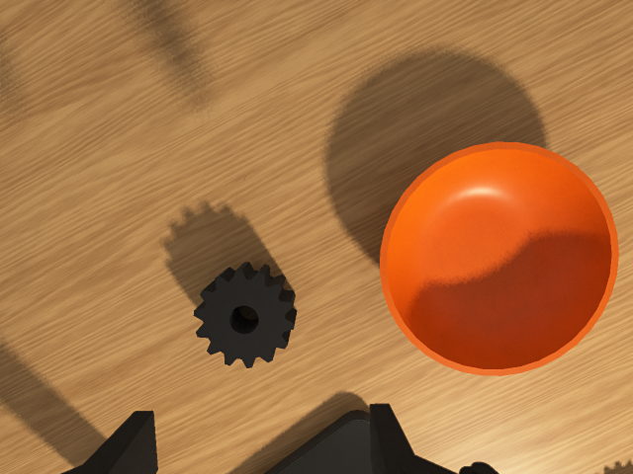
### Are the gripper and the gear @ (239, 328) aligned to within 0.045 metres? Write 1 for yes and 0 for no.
1

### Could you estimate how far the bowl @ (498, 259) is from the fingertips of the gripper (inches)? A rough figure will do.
5

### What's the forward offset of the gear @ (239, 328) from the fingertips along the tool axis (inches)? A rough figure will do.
3

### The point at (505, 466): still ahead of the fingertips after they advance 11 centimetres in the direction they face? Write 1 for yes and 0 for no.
0

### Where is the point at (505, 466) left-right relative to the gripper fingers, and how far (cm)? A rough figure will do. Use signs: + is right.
12

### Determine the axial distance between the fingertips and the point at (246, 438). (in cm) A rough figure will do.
9

